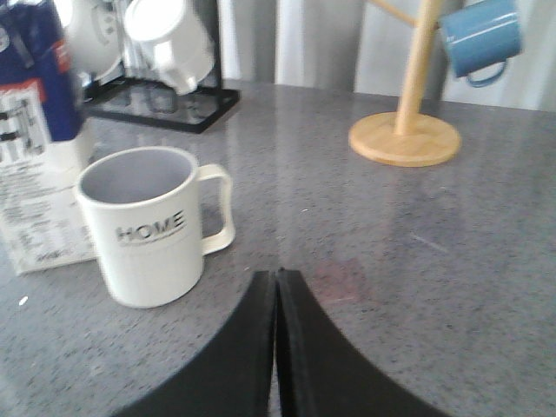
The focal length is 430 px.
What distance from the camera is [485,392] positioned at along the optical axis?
0.269m

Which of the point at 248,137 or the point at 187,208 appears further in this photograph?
the point at 248,137

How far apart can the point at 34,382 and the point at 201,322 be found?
0.113m

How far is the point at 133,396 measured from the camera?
27.1cm

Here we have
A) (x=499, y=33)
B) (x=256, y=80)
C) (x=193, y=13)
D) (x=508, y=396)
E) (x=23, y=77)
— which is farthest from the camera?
(x=256, y=80)

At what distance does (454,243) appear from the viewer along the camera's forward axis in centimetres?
38.3

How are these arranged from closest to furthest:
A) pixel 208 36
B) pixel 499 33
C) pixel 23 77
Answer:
pixel 23 77 < pixel 499 33 < pixel 208 36

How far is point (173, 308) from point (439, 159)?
1.116 feet

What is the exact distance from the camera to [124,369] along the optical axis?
0.288 meters

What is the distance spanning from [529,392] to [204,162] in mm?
385

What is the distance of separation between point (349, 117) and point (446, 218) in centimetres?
24.9

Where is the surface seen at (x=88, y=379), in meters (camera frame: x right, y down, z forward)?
(-0.123, 0.119, 0.283)

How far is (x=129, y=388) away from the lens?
0.907ft

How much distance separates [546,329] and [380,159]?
252 millimetres

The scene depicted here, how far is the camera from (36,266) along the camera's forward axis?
36.8 cm

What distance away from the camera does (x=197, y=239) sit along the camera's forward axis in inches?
13.15

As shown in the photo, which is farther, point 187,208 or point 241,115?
point 241,115

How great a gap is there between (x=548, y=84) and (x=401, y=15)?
27.9cm

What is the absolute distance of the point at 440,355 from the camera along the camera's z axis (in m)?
0.290

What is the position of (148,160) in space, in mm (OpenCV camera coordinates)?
(-102, -31, 344)

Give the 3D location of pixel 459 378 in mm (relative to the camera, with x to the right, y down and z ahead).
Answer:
(118, 115, 277)

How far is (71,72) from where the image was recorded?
0.328 meters
